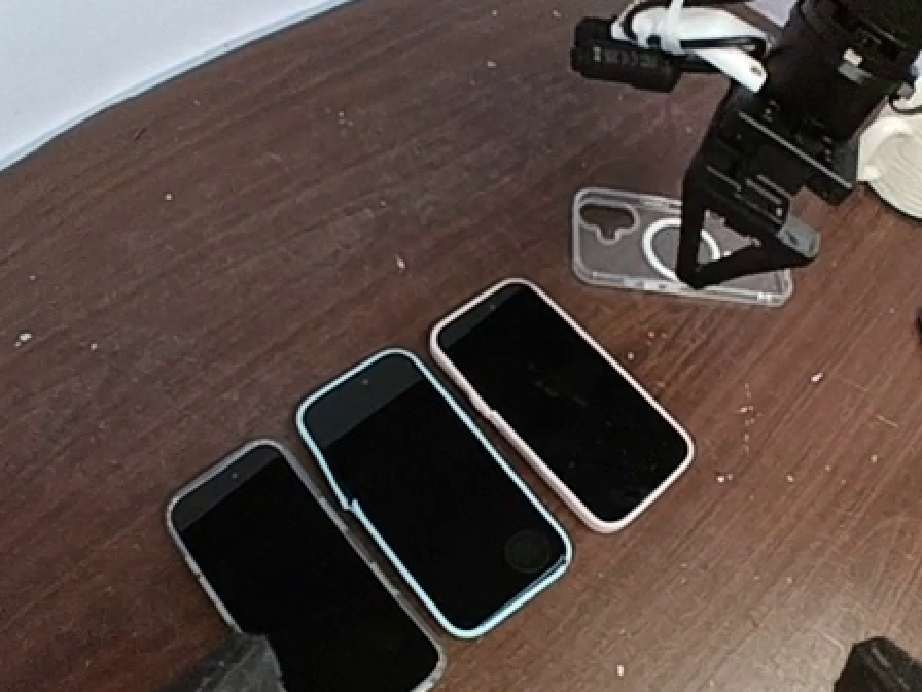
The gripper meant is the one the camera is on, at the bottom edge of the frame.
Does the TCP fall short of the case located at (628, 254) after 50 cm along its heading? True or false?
false
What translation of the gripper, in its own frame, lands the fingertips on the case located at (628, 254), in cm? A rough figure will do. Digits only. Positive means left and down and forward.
[-4, 6, 37]
